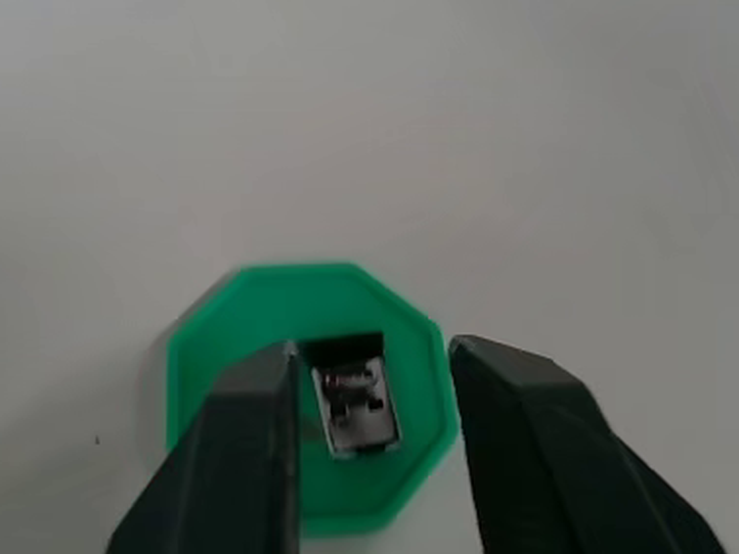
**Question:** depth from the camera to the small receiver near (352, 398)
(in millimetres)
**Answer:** 118 millimetres.

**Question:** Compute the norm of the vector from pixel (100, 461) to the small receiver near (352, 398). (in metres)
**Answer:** 0.040 metres.

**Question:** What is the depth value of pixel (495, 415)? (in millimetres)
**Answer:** 83 millimetres.

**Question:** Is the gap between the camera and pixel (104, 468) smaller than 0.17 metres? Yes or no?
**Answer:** Yes.

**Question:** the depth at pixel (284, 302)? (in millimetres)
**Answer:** 128 millimetres.

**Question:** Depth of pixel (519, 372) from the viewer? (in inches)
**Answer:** 3.3 inches.

